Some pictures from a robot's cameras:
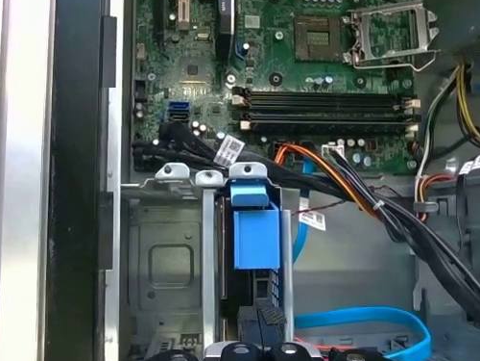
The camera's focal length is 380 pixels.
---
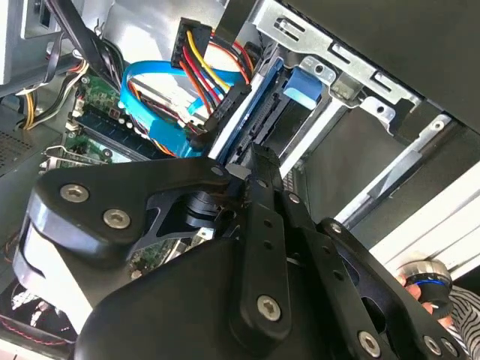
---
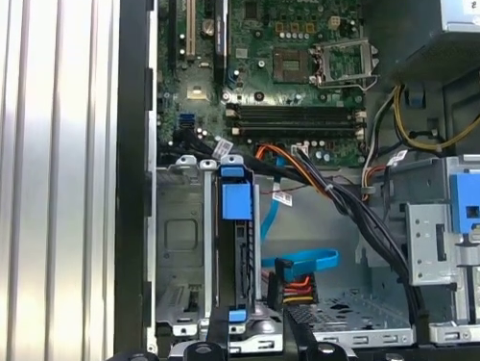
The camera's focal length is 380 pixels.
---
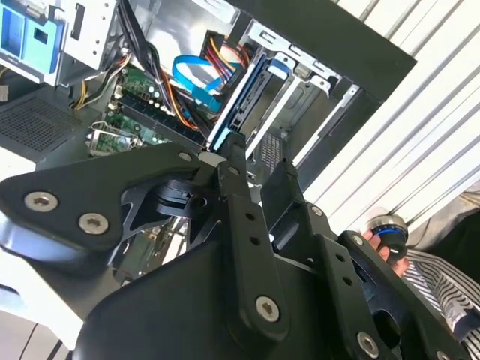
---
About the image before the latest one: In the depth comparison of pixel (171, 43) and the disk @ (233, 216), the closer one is the disk @ (233, 216).
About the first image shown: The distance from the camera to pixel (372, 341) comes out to 327 mm.
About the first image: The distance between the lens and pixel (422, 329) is 166 mm.
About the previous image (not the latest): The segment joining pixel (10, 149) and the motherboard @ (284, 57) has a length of 332 mm.
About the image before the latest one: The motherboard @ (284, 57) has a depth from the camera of 445 mm.
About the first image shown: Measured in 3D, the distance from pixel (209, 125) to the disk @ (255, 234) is 163 mm.
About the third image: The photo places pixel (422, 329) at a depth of 279 mm.
